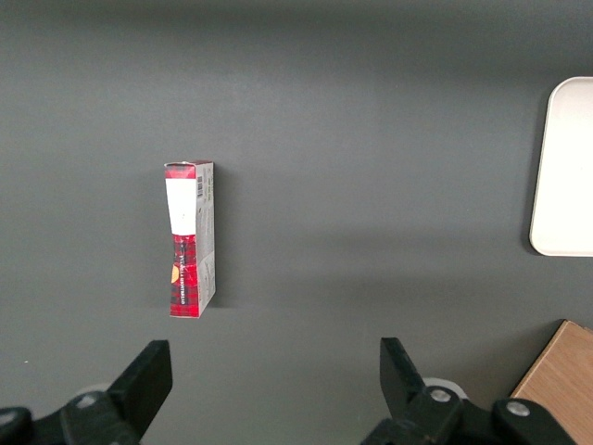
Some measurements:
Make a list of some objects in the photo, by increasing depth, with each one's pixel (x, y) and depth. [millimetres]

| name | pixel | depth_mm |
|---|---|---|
| red and white box | [190, 197] | 430 |
| white tray | [562, 213] | 538 |
| brown wooden block | [560, 380] | 541 |

